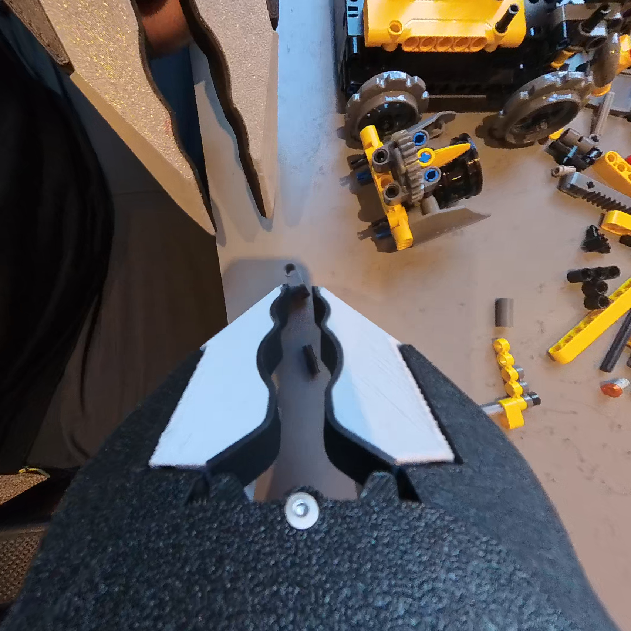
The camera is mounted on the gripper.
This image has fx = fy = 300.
The z-distance from the camera to the spot at x=92, y=272 is 23 cm.
From the lens, the spot at x=611, y=446 is about 17 cm away.
The segment joining the spot at x=611, y=446 and the spot at x=537, y=601 has a length of 19 cm.
The spot at x=87, y=420 sits 23 cm from the camera.
